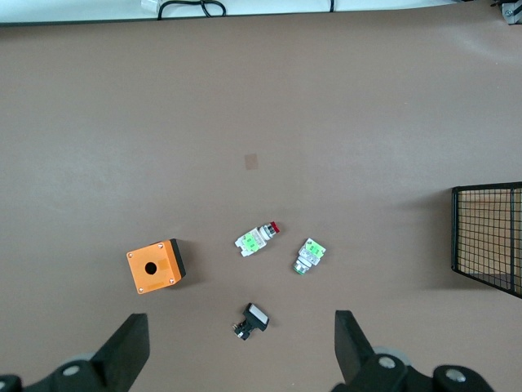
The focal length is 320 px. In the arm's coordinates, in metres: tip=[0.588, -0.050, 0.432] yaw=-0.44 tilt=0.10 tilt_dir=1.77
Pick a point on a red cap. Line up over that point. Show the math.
Red cap: at (275, 228)
Going straight down, the gripper lands at: (272, 231)
Gap right in the image ≈ 0.005 m
Gap up in the image ≈ 0.006 m
Image right, in the arm's axes = (cos(yaw), sin(yaw)) = (cos(-0.44), sin(-0.44)) = (0.905, -0.426)
Image up, in the arm's axes = (-sin(yaw), cos(yaw)) = (0.426, 0.905)
Move = gap right × image right + gap up × image up = 0.005 × (0.905, -0.426) + 0.006 × (0.426, 0.905) = (0.007, 0.003) m
Target = tip + move = (0.588, -0.050) + (0.007, 0.003) = (0.595, -0.047) m
Length of the move = √(0.007² + 0.003²) = 0.008 m
Lined up before the move (within 0.02 m)? 0.008 < 0.02, so yes
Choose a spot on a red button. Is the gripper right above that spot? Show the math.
Red button: at (257, 238)
Going straight down, the gripper lands at: (272, 231)
Gap right in the image ≈ -0.028 m
Gap up in the image ≈ -0.013 m
Image right, in the arm's axes = (cos(yaw), sin(yaw)) = (cos(-0.44), sin(-0.44)) = (0.905, -0.426)
Image up, in the arm's axes = (-sin(yaw), cos(yaw)) = (0.426, 0.905)
Move = gap right × image right + gap up × image up = -0.028 × (0.905, -0.426) + (-0.013) × (0.426, 0.905) = (-0.031, 0.000) m
Target = tip + move = (0.588, -0.050) + (-0.031, 0.000) = (0.557, -0.050) m
Length of the move = √((-0.031)² + 0.000²) = 0.031 m
Lined up (within 0.02 m)? 0.031 ≥ 0.02, so no
